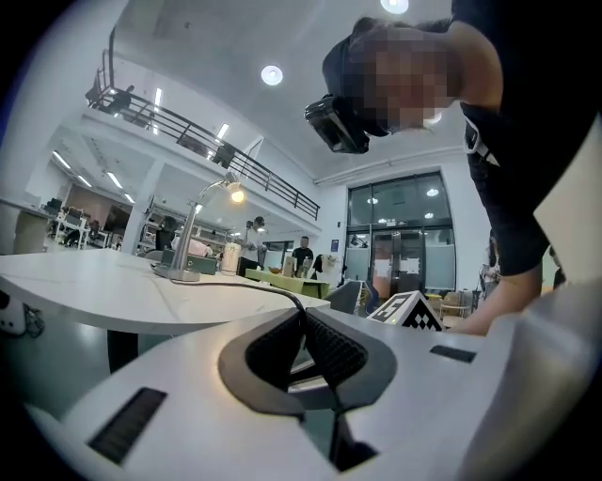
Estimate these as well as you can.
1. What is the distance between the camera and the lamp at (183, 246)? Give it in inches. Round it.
That's 15 in.
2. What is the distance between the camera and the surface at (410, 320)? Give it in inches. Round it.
That's 4 in.
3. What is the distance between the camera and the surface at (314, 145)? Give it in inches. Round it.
That's 187 in.
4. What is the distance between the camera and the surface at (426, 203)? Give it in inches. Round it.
That's 137 in.
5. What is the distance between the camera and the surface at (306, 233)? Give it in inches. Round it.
That's 220 in.
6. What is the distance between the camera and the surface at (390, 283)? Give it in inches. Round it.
That's 145 in.
